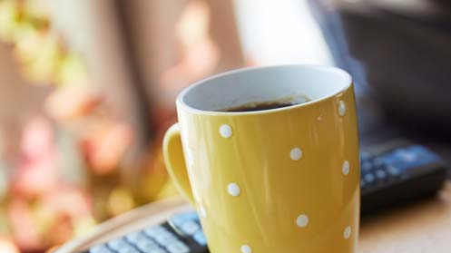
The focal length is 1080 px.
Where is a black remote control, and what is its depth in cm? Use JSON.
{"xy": [191, 242], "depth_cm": 59.2}
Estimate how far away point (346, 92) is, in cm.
50.4
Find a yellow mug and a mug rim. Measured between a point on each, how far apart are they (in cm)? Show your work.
Yellow mug: at (272, 185), depth ≈ 49.9 cm
Mug rim: at (267, 67), depth ≈ 54.6 cm
Offset across the image ≈ 6.1 cm
Depth offset = 54.6 - 49.9 = 4.7 cm
Distance = √(offset across the image² + depth offset²) = √(6.1² + 4.7²) = 7.7 cm
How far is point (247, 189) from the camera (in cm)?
50.2
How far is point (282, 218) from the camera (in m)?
0.508
